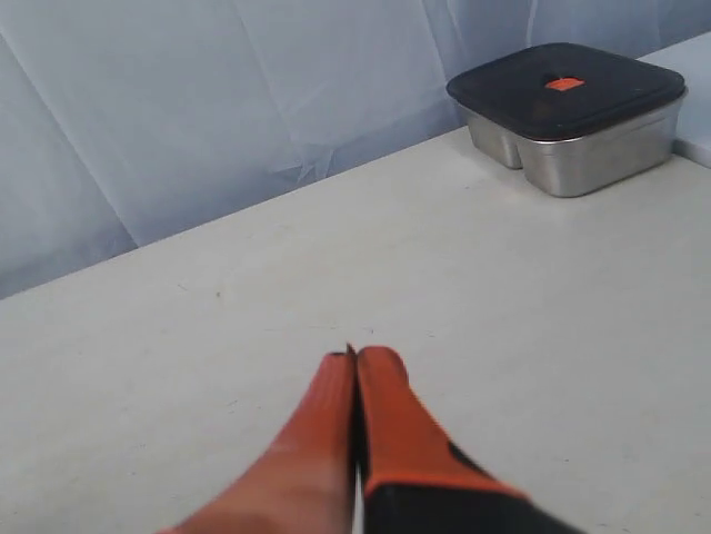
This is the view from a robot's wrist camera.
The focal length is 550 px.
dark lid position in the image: (571, 111)
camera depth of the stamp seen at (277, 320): No stamp in this image
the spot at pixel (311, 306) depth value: 18.5 in
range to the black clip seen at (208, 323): Not found
